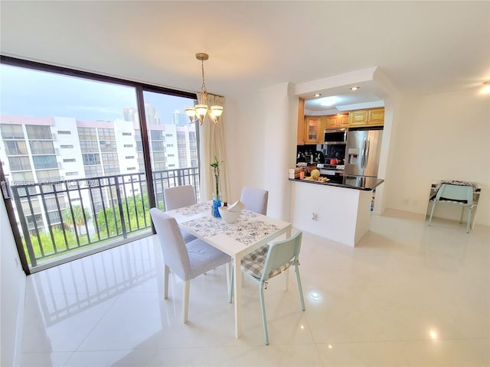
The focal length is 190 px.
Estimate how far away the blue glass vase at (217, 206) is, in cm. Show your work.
Opposite edges: (217, 195), (215, 217)
True span ≈ 23.5 cm
Apparent span = √((217 − 215)² + (217 − 195)²) = 22 px
Depth = focal length × true span / apparent span = 190 × 23.5 / 22 = 203.0 cm
